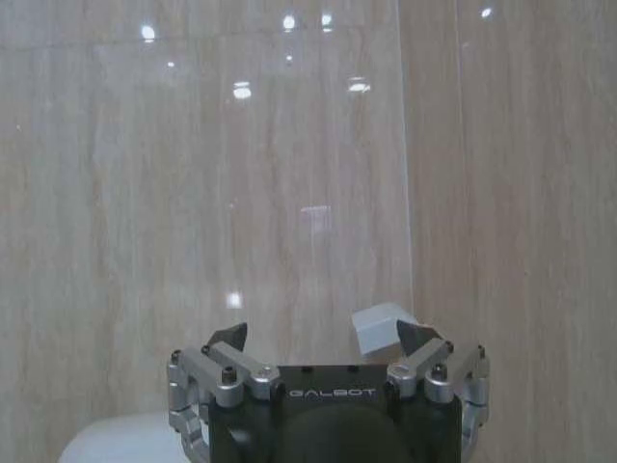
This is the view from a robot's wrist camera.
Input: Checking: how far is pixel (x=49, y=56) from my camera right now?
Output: That's 69.5 cm.
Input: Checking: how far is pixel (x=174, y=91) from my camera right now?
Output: That's 69.8 cm.
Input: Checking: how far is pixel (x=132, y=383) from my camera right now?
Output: That's 67.0 cm.
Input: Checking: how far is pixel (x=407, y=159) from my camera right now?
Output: That's 69.0 cm.
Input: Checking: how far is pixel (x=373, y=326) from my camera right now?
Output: That's 54.9 cm.
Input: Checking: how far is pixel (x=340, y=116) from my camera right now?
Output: That's 69.8 cm.
